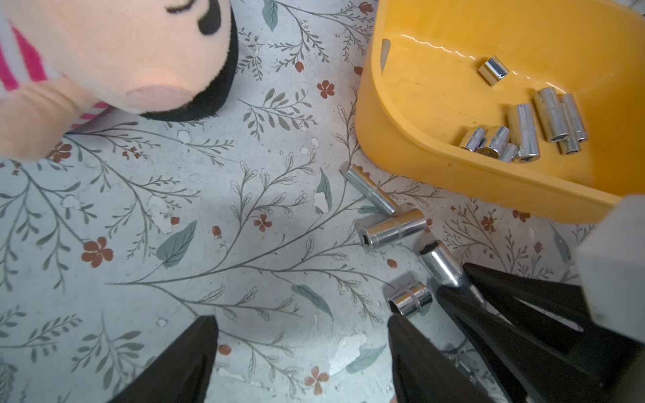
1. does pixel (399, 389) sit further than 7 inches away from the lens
no
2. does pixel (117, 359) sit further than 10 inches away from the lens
no
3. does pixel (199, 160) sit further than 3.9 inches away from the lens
yes
